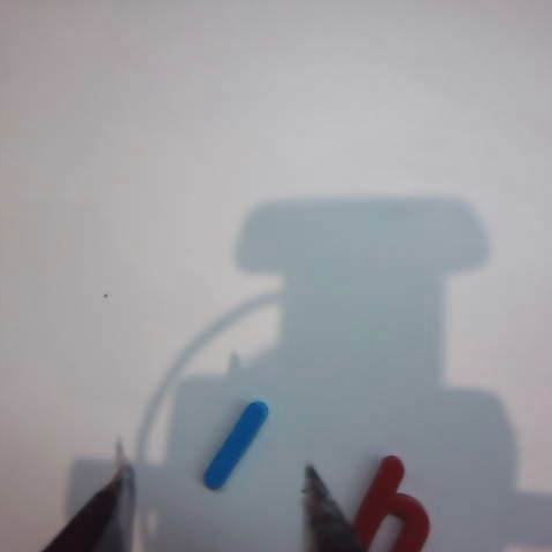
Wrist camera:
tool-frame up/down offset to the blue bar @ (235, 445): down 5.8cm
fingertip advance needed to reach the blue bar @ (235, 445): 5.7cm
